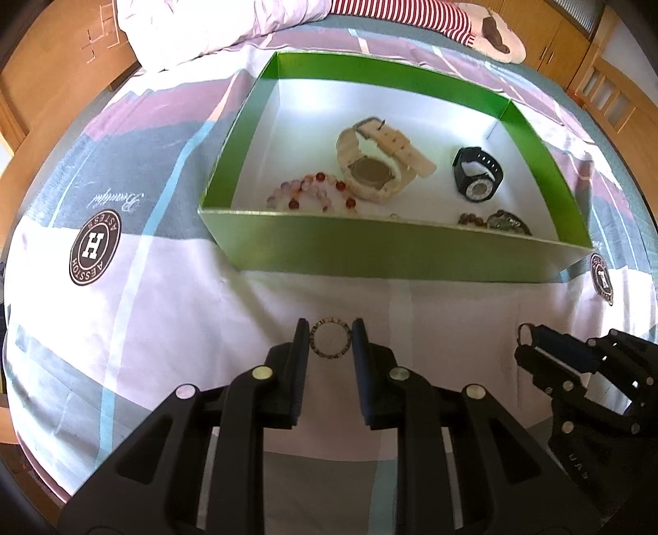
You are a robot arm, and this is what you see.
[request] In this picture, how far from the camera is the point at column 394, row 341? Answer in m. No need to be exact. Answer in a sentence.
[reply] The camera's distance to the point at column 394, row 341 comes out to 0.15 m.
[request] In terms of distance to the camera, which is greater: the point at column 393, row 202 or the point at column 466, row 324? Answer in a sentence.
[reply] Of the two, the point at column 393, row 202 and the point at column 466, row 324, the farther is the point at column 393, row 202.
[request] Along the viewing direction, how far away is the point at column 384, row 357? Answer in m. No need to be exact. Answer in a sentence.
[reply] From the lens, the point at column 384, row 357 is about 0.09 m away.
